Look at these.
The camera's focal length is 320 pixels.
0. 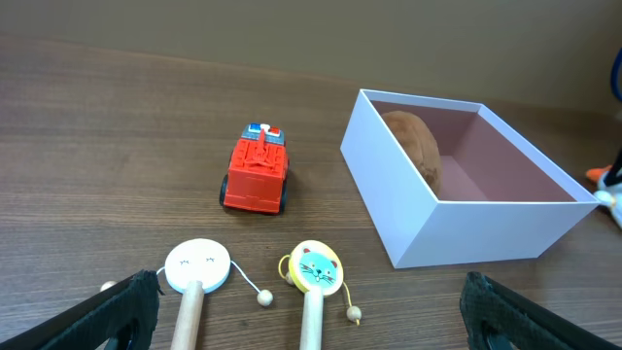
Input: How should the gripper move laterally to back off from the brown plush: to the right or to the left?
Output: left
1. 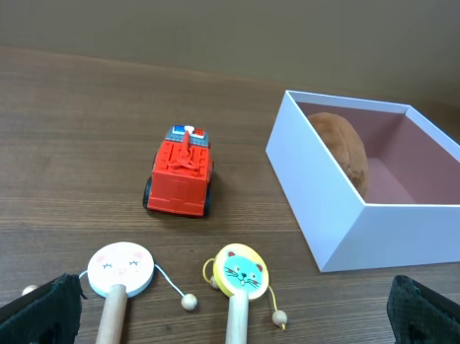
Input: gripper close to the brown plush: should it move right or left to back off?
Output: left
